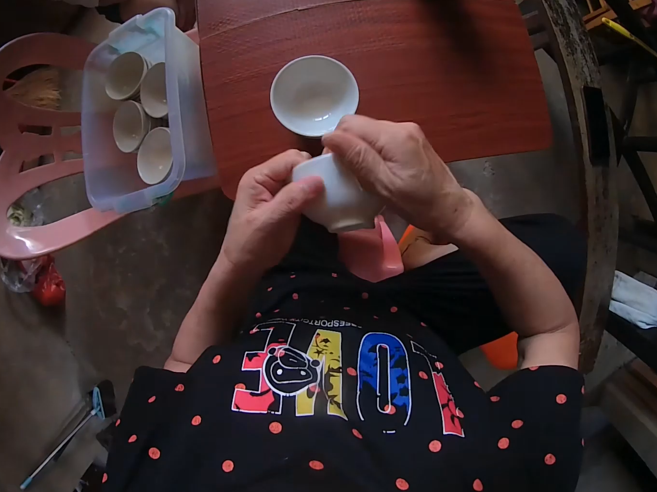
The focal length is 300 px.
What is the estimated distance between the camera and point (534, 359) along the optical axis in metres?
0.229

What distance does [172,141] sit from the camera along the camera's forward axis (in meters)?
0.353

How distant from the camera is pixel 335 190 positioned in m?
0.220

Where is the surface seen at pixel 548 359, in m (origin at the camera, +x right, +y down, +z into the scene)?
(0.213, 0.116, 0.214)

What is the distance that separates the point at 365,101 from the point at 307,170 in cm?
24.3

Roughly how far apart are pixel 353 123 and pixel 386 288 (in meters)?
0.267

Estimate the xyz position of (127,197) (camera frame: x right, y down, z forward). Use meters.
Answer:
(-0.307, -0.069, 0.373)

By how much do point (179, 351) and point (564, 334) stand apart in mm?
444

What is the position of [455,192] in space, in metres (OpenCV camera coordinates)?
(0.096, -0.040, 0.208)

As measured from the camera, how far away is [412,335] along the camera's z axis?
30.0cm

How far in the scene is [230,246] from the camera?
246 mm

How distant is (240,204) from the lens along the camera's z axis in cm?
23.7

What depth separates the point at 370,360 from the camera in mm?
259

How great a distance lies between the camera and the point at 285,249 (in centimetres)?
27.9

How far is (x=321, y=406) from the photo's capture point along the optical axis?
0.195 metres
